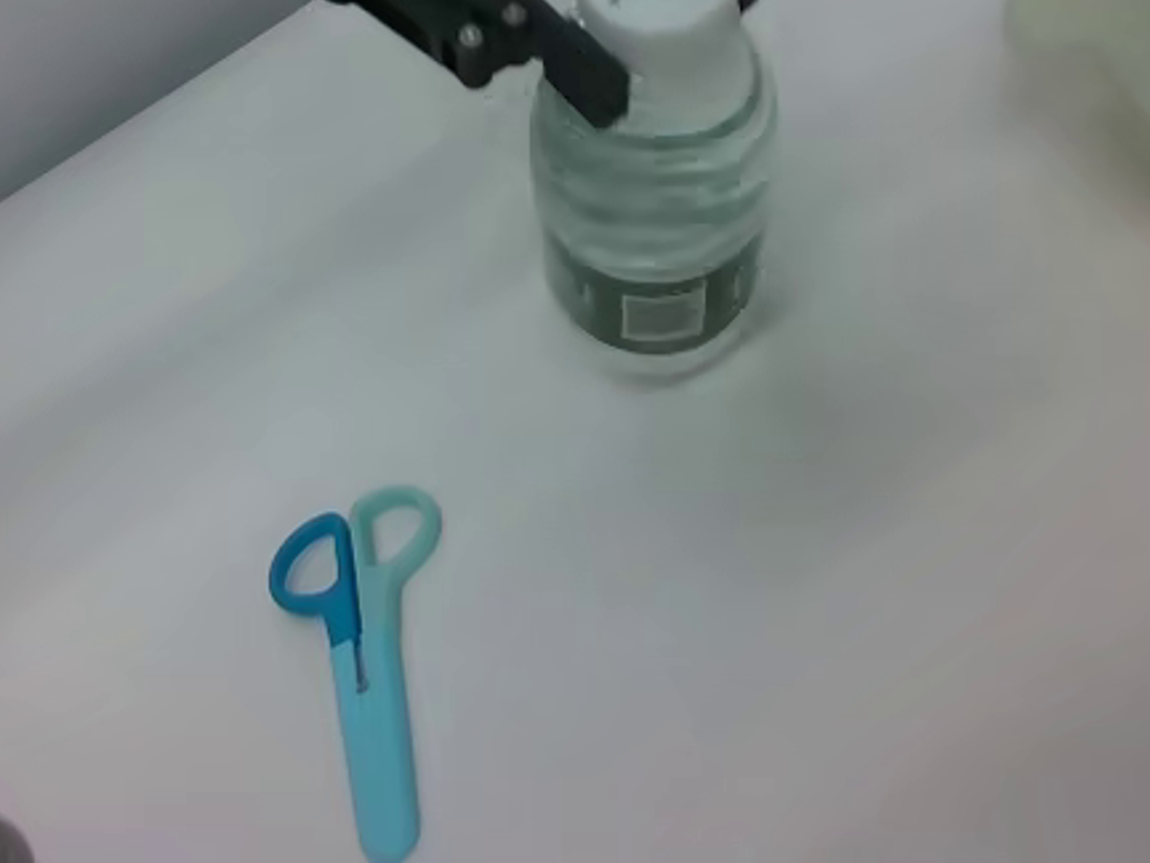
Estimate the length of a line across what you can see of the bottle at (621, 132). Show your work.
True size ≈ 5.6 cm
Endpoints: (534, 122), (767, 149)
Apparent size = √((767 − 534)² + (149 − 122)²) = 235 px
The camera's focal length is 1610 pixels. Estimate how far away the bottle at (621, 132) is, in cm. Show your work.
Depth = focal length × true size ÷ apparent size = 1610 × 5.6 ÷ 235 = 38.4 cm
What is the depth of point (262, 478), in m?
0.527
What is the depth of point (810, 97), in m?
0.546
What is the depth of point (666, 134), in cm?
37.3
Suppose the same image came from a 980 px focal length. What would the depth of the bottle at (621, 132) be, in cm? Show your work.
Depth = focal length × true size ÷ apparent size = 980 × 5.6 ÷ 235 = 23.4 cm
